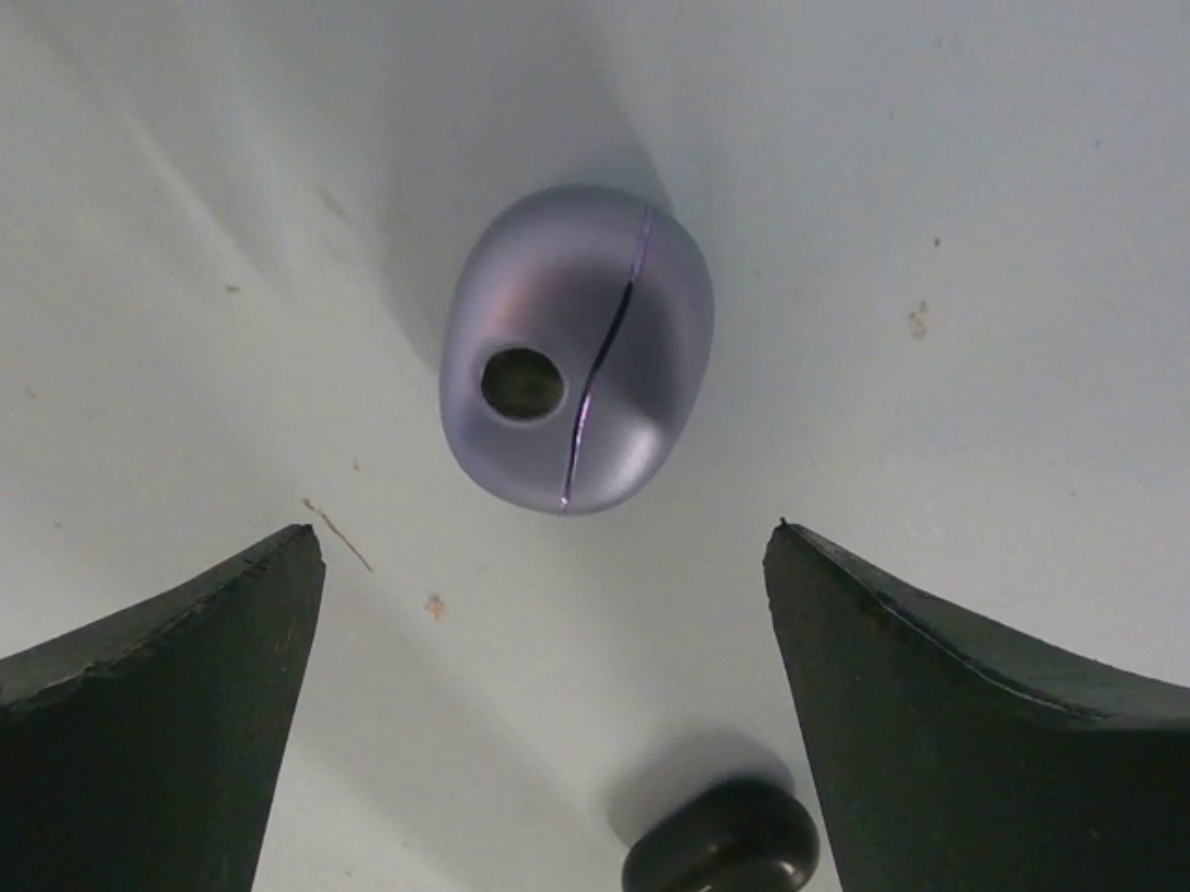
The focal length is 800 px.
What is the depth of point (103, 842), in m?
0.08
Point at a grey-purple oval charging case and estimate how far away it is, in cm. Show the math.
Location: (581, 326)
Endpoints: (536, 510), (615, 192)
Size in the image = √((615 − 536)² + (510 − 192)²) = 328 px
Real size ≈ 6.0 cm
Depth = focal length × real size / size in the image = 800 × 6.0 / 328 = 14.6 cm
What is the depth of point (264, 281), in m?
0.16
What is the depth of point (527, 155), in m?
0.14
